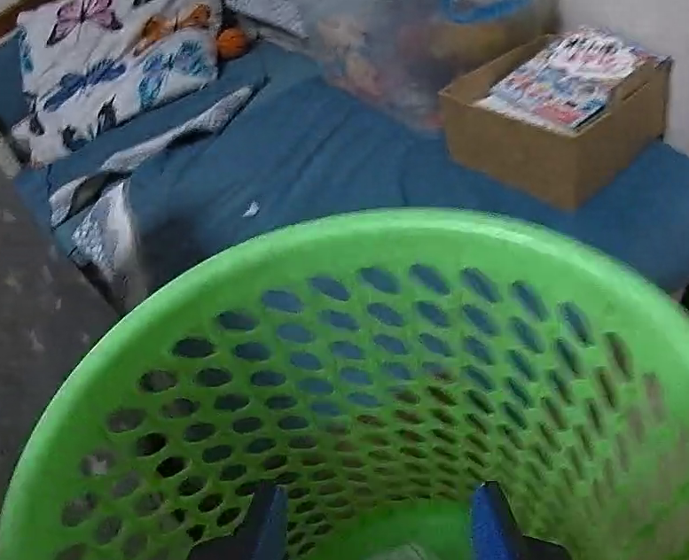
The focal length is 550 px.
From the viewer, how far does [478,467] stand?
0.318m

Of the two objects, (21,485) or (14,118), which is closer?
(21,485)

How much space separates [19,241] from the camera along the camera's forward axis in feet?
1.379

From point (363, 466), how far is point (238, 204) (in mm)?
554

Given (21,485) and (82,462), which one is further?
(82,462)

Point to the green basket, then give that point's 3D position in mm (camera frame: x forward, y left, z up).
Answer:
(392,265), at (245, -21, 7)

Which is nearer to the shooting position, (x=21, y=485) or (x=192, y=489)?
(x=21, y=485)

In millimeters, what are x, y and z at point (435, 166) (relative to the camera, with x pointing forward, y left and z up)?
(736, -123, 159)

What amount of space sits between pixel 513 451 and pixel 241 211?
23.34 inches

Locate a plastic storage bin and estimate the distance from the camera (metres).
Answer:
(427, 8), 0.666 metres

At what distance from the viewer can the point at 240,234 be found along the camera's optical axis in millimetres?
748

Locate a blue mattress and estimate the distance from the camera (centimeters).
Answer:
(339, 141), 84.9 centimeters

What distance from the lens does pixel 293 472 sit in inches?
12.36

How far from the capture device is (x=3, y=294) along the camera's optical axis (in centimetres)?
32.8

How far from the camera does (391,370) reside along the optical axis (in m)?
0.286

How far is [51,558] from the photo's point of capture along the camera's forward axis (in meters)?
0.170

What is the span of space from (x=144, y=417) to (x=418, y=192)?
535 mm

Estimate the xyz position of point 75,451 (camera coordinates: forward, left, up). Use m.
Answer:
(0.200, 0.113, -0.067)

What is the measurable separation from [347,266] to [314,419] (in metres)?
0.101

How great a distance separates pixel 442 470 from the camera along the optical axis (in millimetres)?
334
